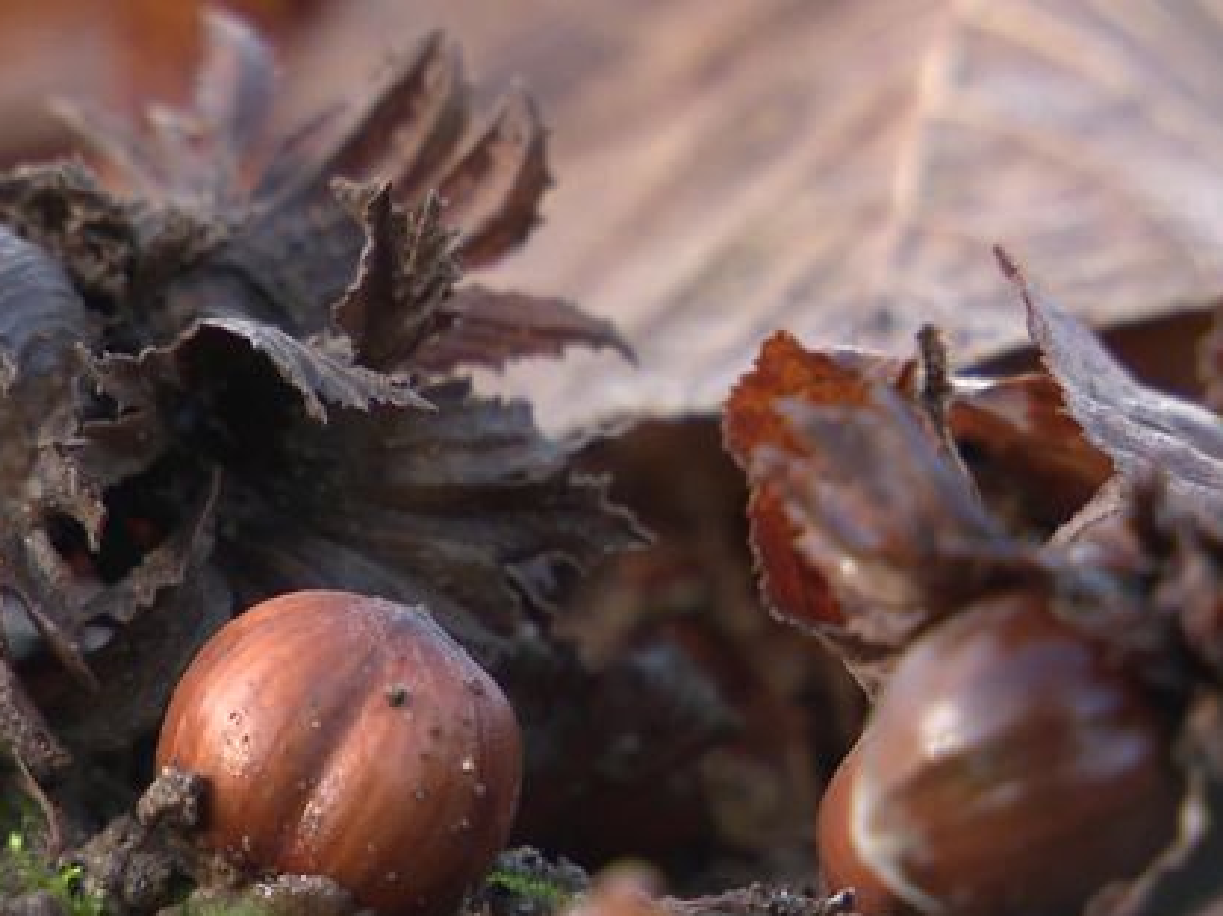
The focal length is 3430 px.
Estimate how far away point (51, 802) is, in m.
0.185
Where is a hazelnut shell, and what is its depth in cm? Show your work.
Location: (1006, 773)
Endpoints: (823, 852), (1153, 708)
Apparent size = sqrt((1153 - 823)^2 + (852 - 708)^2) = 360 px
Real size ≈ 1.6 cm
Depth = focal length * real size / apparent size = 3430 * 1.6 / 360 = 15.2 cm
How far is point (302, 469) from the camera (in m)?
0.198
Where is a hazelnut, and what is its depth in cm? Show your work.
Location: (349, 749)
Endpoints: (190, 664), (505, 837)
Apparent size = sqrt((505 - 190)^2 + (837 - 664)^2) = 359 px
Real size ≈ 1.8 cm
Depth = focal length * real size / apparent size = 3430 * 1.8 / 359 = 17.2 cm
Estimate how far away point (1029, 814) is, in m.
0.147
